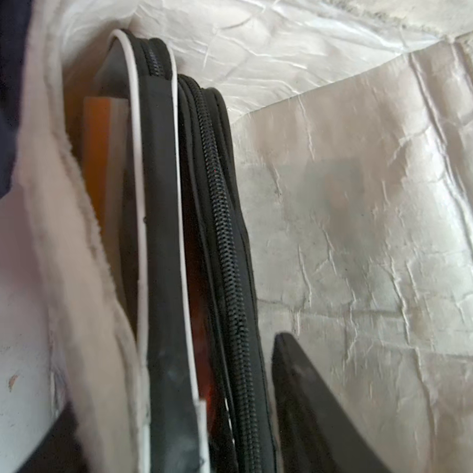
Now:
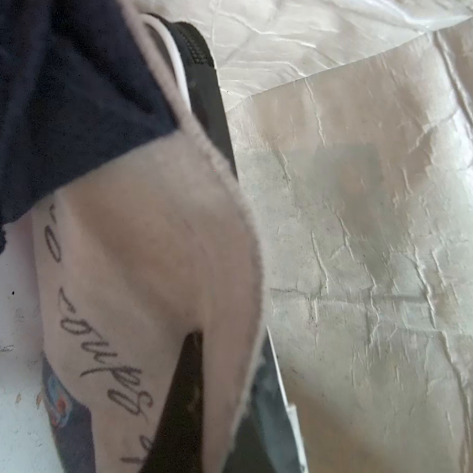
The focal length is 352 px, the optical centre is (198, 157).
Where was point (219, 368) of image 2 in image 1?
moved
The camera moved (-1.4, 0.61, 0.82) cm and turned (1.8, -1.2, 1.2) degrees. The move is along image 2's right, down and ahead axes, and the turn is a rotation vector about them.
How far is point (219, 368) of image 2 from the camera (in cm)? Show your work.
Same point in image 1: it moved, so can't triangulate
Estimated depth: about 6.9 cm
